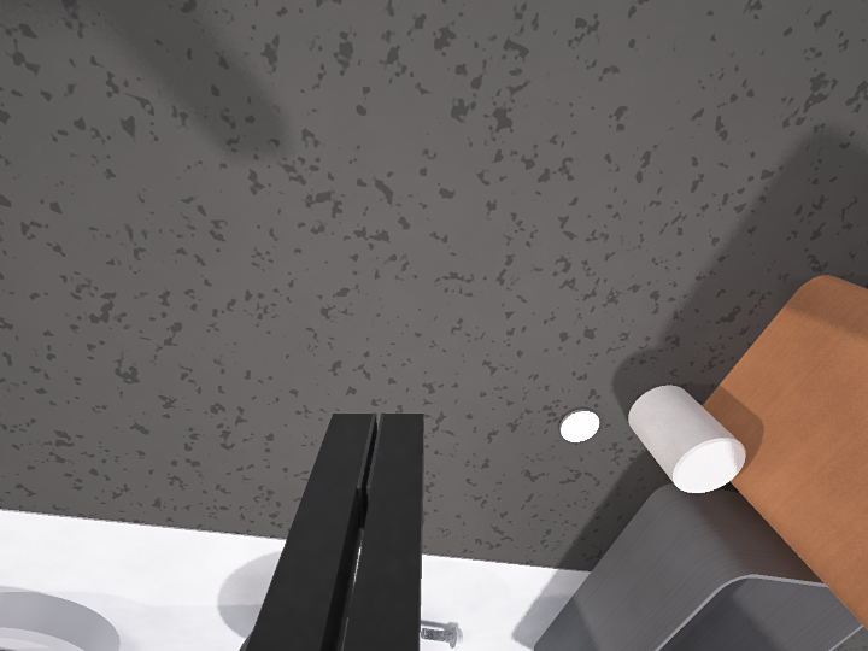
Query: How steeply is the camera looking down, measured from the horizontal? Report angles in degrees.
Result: 62
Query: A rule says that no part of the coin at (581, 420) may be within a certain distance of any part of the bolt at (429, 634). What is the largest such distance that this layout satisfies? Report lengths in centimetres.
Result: 16.5
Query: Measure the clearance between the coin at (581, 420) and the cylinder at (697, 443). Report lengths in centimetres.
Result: 1.5
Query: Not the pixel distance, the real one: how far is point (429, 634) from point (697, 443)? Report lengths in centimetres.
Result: 21.2
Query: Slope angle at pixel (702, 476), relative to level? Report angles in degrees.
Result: 0
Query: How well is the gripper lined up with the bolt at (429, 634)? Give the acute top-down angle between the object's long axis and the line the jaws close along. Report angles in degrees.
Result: 26
